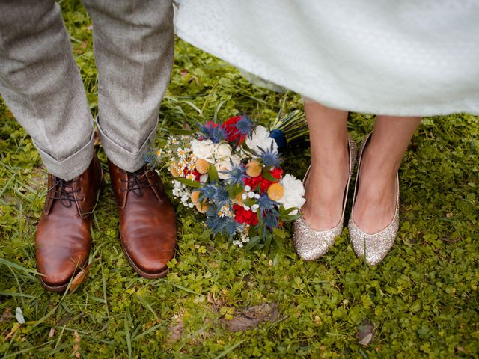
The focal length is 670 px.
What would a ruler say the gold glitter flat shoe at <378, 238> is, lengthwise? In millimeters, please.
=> About 236 mm
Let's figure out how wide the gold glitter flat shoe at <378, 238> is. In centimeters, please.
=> About 9.0 cm
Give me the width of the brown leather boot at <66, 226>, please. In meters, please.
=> About 0.097 m
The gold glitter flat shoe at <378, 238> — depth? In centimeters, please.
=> About 120.7 cm
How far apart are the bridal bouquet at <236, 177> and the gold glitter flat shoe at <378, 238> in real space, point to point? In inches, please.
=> About 11.4 in
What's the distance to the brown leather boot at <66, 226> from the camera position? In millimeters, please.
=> About 1224 mm
